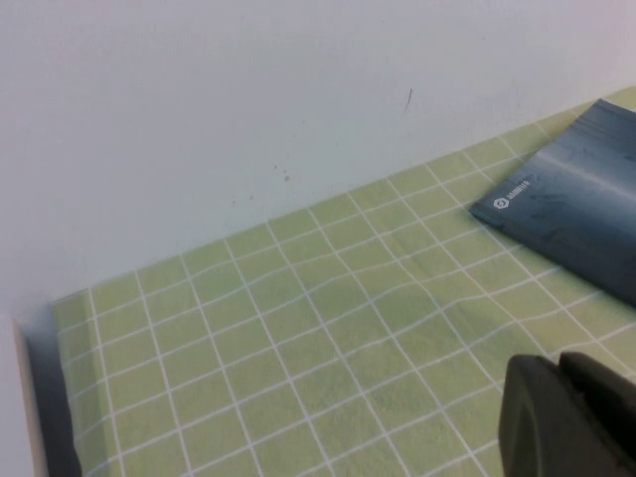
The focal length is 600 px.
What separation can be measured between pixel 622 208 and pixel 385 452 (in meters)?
0.380

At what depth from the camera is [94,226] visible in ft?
1.985

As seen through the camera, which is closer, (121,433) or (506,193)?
(121,433)

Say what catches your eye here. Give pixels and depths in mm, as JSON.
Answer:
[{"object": "book", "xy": [572, 208], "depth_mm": 657}]

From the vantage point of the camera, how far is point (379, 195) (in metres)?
0.719

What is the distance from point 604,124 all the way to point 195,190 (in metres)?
0.517

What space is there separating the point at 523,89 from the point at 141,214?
1.561 feet

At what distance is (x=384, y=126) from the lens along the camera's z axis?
0.679 m

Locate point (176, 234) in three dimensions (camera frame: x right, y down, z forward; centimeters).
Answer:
(-15.0, -1.4, 65.6)

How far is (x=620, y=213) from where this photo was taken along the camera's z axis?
2.101 feet

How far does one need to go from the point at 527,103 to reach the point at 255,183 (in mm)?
363

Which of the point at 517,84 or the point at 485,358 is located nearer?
the point at 485,358

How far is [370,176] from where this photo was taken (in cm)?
72.0

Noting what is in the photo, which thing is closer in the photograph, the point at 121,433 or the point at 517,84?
the point at 121,433

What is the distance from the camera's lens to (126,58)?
50.6cm

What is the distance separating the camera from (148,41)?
50.4cm

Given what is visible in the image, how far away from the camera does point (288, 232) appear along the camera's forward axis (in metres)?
0.691

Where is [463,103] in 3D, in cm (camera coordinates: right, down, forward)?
(17.6, -16.9, 71.0)
